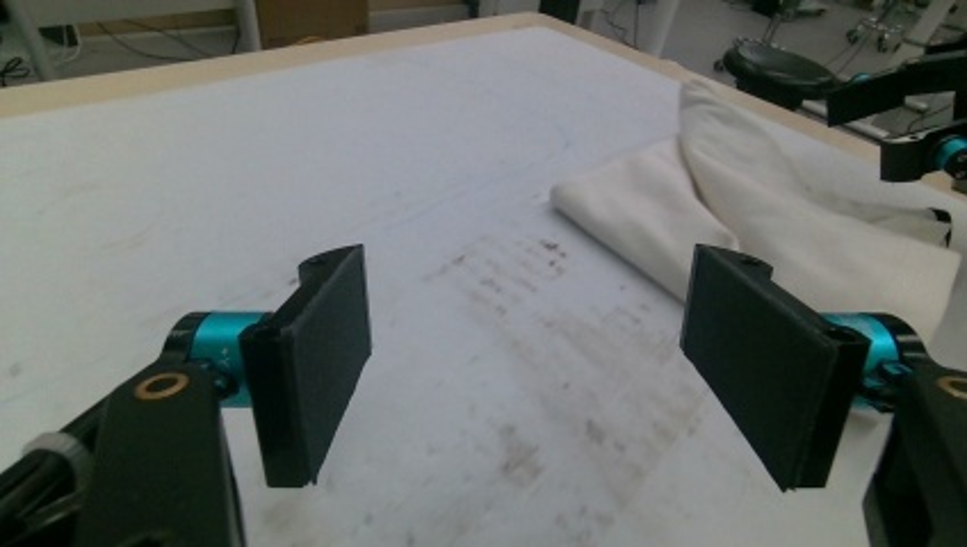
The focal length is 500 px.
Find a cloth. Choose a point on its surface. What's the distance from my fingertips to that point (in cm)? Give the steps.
Where the fingertips would meet: pixel (525, 306), depth ≈ 11.4 cm
Cloth: pixel (712, 188), depth ≈ 27.8 cm
Forward = object depth − fingertip depth = 27.8 − 11.4 = 16.4 cm
Right of the fingertips ≈ 11.9 cm
Down from the fingertips ≈ -5.6 cm
Total distance = √(forward² + right² + down²) = √(16.4² + 11.9² + (-5.6)²) = 21.0 cm
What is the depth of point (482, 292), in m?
0.226
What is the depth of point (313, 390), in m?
0.078
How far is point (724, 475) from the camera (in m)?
0.173
